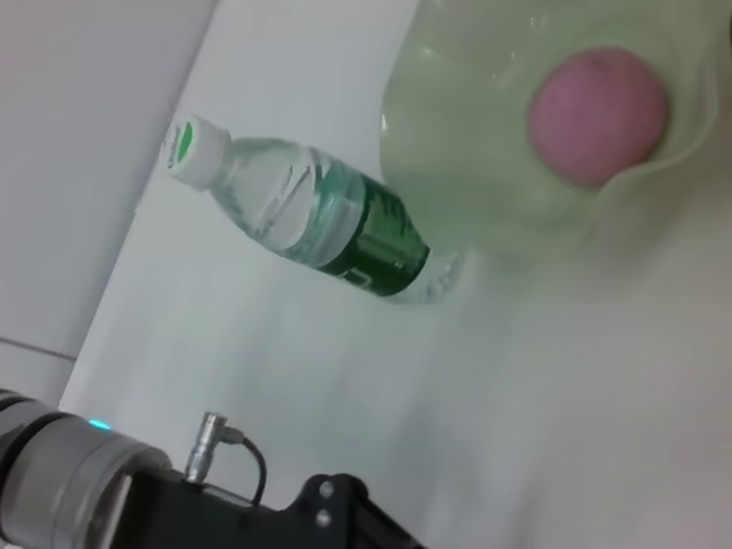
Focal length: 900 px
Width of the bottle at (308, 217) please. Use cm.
About 5.6 cm
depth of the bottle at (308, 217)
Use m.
About 0.453 m
